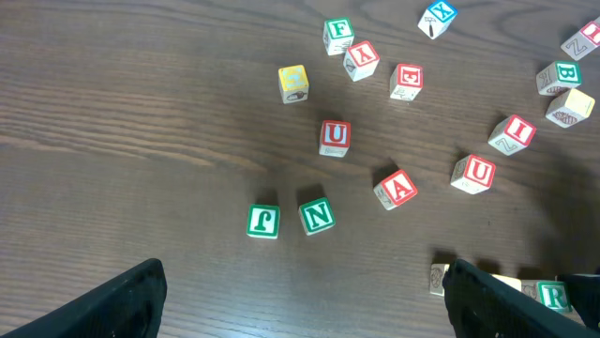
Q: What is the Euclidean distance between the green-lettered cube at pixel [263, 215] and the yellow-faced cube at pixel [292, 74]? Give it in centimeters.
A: around 16.4 cm
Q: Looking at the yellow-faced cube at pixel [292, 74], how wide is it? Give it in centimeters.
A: around 3.3 cm
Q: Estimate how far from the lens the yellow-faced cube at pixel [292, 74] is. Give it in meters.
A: around 0.350 m
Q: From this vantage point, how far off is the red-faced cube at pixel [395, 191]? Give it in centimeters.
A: around 31.6 cm
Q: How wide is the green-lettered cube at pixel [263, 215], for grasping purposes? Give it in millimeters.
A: around 30 mm
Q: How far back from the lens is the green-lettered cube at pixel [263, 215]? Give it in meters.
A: around 0.302 m
